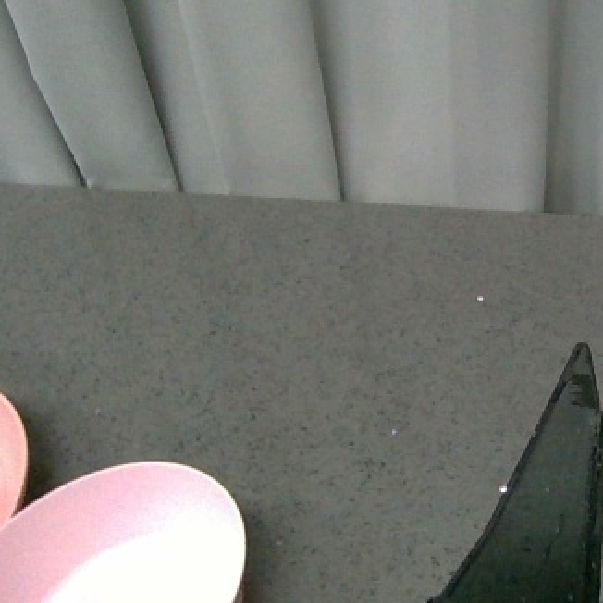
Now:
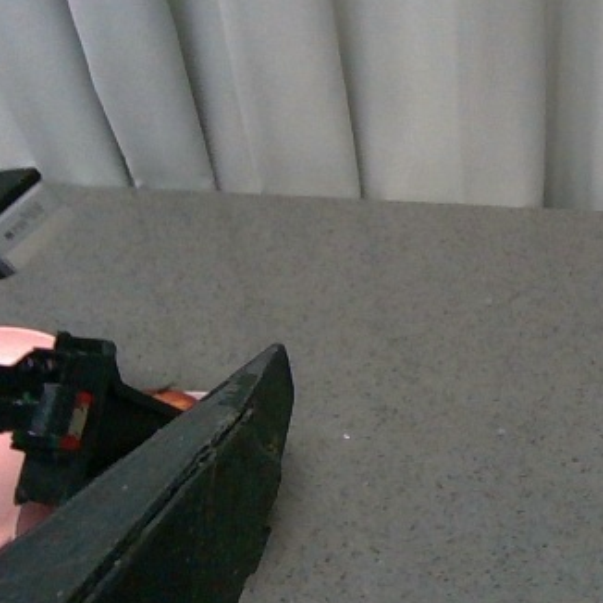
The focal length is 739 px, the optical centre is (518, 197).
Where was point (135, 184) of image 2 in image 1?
[87, 183]
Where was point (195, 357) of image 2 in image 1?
[150, 398]
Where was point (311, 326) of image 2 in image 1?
[285, 358]
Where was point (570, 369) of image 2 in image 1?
hidden
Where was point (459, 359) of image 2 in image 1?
[455, 399]
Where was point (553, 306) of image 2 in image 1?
[560, 332]
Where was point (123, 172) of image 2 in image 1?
[72, 171]
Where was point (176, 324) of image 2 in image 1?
[129, 355]
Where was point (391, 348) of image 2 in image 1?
[376, 385]
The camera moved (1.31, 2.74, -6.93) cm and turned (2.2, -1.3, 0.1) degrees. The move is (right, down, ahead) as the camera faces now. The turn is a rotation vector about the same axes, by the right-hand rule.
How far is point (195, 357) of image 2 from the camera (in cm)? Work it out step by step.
Same point in image 1: (150, 398)
Lens distortion: small
Corrected for the turn = (150, 398) rotated by (-2.2, 1.3, -0.1) degrees = (167, 427)
Parallax in y = 427 - 357 = 70 px
Pixels from centre = 427 - 197 = 230 px
Depth = (focal length * move down - pixels from centre * move ahead) / parallax = (739 * 2.74 - 230 * (-6.93)) / 70 = (2024.86 - (-1593.9)) / 70 = 3618.76 / 70 = 51.7 cm
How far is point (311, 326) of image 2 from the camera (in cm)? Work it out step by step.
Same point in image 1: (285, 358)
Lens distortion: small
Corrected for the turn = (285, 358) rotated by (-2.2, 1.3, -0.1) degrees = (302, 387)
Parallax in y = 387 - 326 = 61 px
Pixels from centre = 387 - 197 = 190 px
Depth = (focal length * move down - pixels from centre * move ahead) / parallax = (739 * 2.74 - 190 * (-6.93)) / 61 = (2024.86 - (-1316.7)) / 61 = 3341.56 / 61 = 54.8 cm
